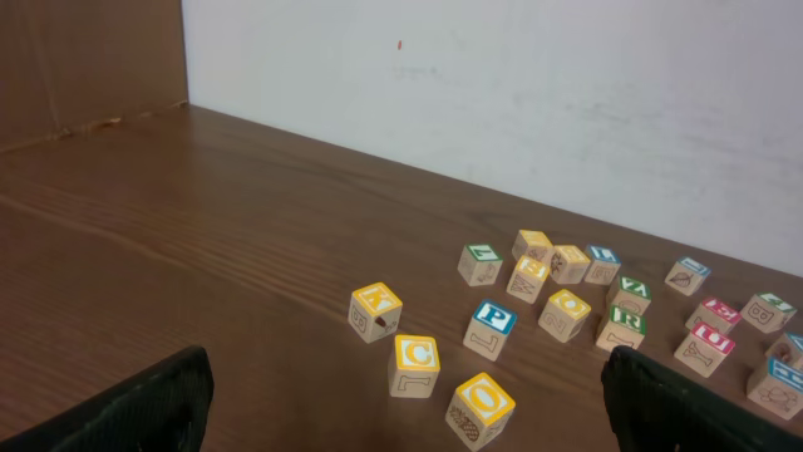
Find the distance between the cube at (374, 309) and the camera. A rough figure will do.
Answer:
31 centimetres
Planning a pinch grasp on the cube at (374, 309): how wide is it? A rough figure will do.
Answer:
4 centimetres
